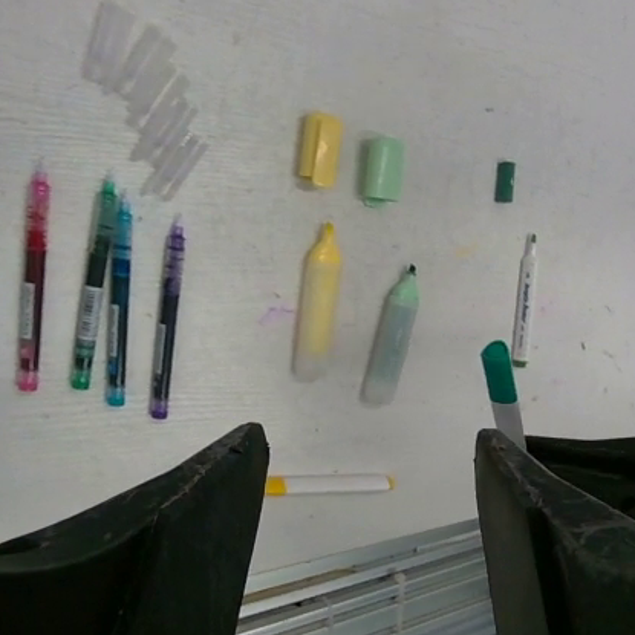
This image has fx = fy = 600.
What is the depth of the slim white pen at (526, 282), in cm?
50.0
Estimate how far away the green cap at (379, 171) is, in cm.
42.6
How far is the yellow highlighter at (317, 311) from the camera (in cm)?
40.8
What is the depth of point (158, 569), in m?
0.084
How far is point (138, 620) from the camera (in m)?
0.078
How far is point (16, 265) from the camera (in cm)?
31.2
